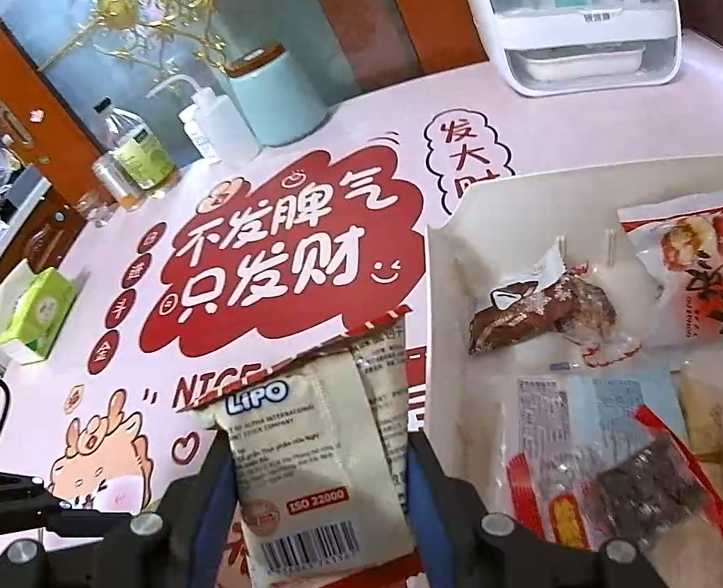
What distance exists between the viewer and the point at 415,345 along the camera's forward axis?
0.299m

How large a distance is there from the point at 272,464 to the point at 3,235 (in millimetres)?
1622

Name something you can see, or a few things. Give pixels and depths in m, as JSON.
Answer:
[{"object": "brown wrapped cake", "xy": [545, 313], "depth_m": 0.241}, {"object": "cream Lipo packet", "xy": [311, 470], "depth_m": 0.107}, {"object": "pale blue packet", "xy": [595, 415], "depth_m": 0.185}, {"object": "mint canister", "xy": [274, 96], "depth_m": 0.532}, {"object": "squeeze bottle", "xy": [213, 124], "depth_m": 0.562}, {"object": "white tray", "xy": [441, 295], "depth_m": 0.227}]

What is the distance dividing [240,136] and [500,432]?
55.0cm

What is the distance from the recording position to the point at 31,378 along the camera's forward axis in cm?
47.8

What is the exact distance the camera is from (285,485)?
0.347 feet

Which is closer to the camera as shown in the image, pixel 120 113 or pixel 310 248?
pixel 310 248

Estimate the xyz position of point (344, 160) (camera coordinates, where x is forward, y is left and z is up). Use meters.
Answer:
(0.501, 0.019, 0.160)

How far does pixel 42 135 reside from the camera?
642 mm

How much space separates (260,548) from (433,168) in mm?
392

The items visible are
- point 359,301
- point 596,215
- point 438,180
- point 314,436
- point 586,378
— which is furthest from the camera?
point 438,180

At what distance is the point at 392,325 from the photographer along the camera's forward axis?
0.120 m

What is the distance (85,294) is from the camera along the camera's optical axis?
0.555m

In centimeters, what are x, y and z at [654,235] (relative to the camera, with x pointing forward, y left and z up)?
(21.9, -17.9, 3.9)

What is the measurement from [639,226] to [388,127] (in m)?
0.362

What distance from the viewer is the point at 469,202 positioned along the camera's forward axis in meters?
0.260

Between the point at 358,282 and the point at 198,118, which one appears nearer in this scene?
the point at 358,282

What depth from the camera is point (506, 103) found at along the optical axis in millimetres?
466
